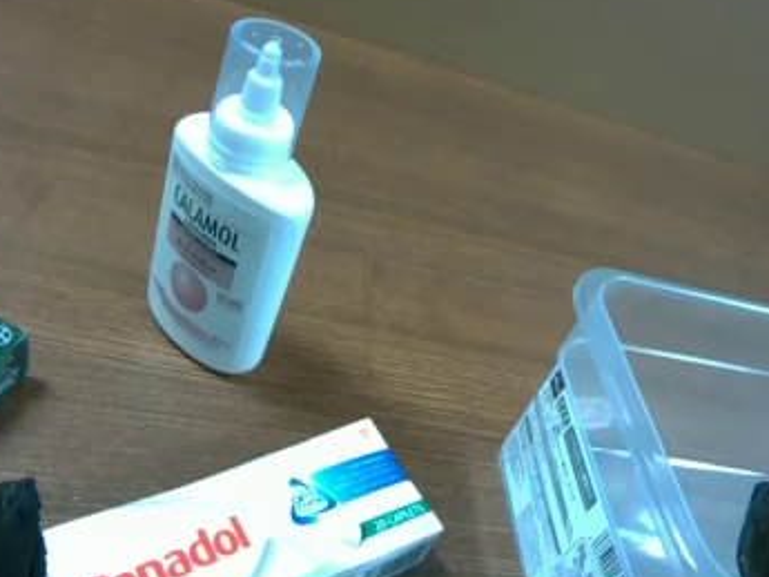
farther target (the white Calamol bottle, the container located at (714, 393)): the container
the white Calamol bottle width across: 5.6 cm
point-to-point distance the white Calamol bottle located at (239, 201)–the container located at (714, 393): 20.8 cm
